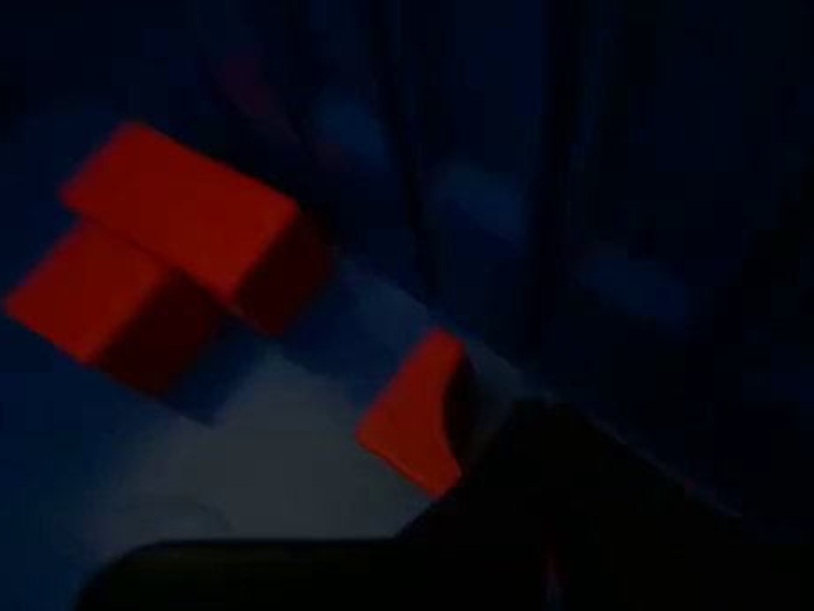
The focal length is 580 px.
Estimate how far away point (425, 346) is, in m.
0.120
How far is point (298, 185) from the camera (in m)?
0.150
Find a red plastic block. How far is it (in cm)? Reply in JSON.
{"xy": [194, 212], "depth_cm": 14.1}
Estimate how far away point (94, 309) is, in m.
0.134
